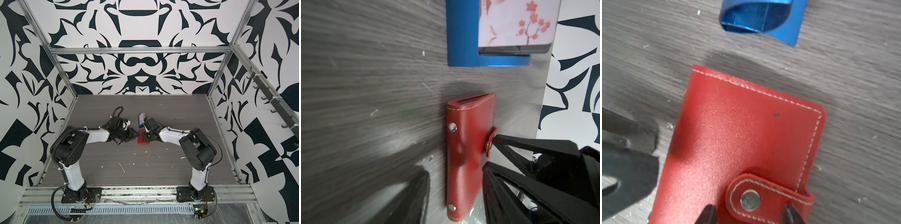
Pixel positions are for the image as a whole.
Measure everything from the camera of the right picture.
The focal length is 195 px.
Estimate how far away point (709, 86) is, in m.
0.097
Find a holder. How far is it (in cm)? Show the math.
Pixel: (739, 132)
Endpoints: (665, 162), (812, 204)
Size in pixels = √((812 − 665)² + (204 − 162)²) = 153 px
Real size ≈ 7.6 cm
Distance = focal length × real size ÷ size in pixels = 195 × 7.6 ÷ 153 = 9.7 cm
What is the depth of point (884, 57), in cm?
9.8
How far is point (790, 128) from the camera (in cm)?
9.1
